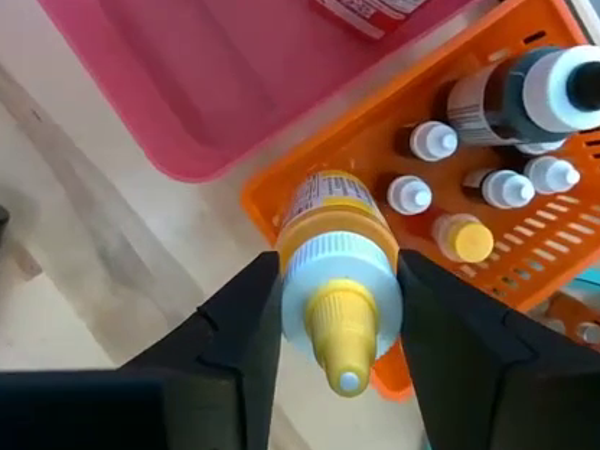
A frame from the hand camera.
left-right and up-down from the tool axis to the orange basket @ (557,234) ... right 11 centimeters; down 4 centimeters
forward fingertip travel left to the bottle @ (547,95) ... 6 centimeters
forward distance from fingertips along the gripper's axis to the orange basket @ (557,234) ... 11 centimeters
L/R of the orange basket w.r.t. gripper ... right
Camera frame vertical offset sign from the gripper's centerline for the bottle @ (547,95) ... up
